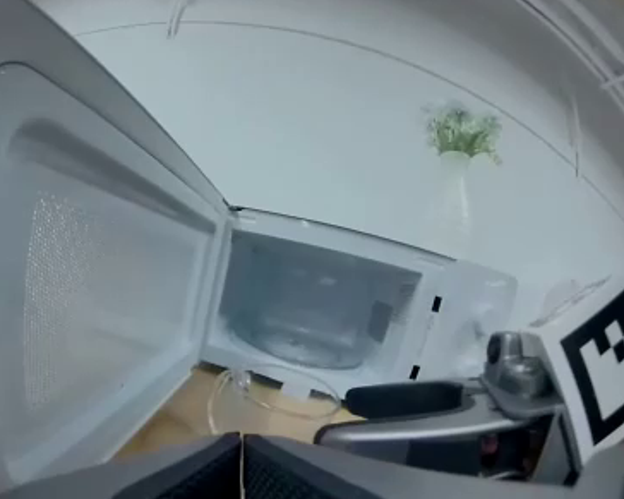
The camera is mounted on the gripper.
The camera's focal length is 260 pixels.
Given the surface at (251, 376) and the surface at (304, 424), the farther one from the lens is the surface at (251, 376).
Ranking the surface at (463, 429) and the surface at (436, 270) by depth, the farther comes out as the surface at (436, 270).
Along the camera's viewing axis, the surface at (396, 252) is 14.6 in out.
In camera coordinates, the surface at (141, 316) has a depth of 6.8 in.
